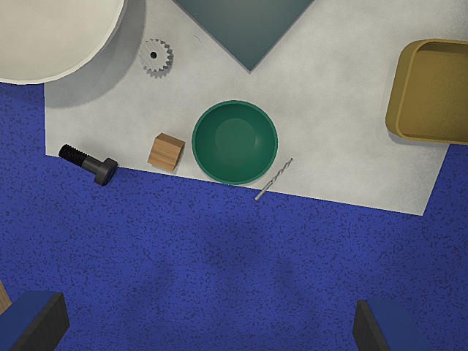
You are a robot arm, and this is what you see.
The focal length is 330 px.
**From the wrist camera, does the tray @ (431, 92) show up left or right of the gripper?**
right

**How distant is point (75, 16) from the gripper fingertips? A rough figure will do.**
13 in

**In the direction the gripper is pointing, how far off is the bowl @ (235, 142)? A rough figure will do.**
10 in

